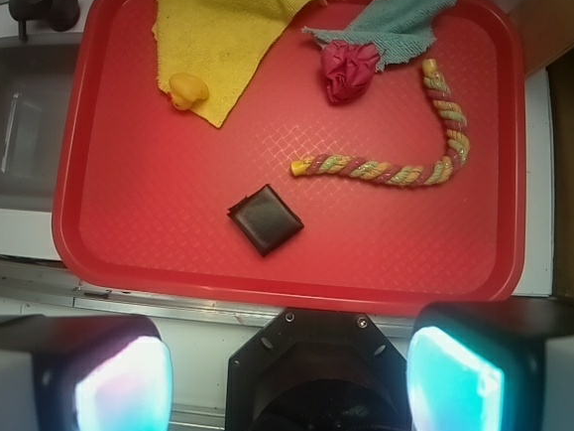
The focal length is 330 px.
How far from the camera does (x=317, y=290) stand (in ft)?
0.908

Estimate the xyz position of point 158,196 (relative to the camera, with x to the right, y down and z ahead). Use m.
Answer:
(-0.115, -0.017, 0.287)

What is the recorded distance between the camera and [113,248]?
28.5 cm

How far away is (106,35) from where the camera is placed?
295 millimetres

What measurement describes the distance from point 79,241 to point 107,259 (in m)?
0.030

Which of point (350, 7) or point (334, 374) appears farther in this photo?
point (350, 7)

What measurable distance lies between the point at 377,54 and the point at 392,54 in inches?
1.68

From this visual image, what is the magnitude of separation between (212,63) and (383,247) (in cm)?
22.5

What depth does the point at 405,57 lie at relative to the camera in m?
0.287

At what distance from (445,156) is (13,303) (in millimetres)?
417

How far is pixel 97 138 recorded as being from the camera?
0.955 ft

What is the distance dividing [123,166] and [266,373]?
0.709 ft

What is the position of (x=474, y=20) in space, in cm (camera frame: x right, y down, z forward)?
(18.1, -18.8, 29.9)

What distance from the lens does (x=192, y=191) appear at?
0.288 meters

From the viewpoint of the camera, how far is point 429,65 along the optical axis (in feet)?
0.929

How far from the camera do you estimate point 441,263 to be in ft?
0.935

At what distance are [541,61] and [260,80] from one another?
0.821 ft

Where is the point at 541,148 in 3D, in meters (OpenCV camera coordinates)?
(0.241, -0.063, 0.296)

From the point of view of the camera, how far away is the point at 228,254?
11.19 inches

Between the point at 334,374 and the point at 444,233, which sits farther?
the point at 444,233
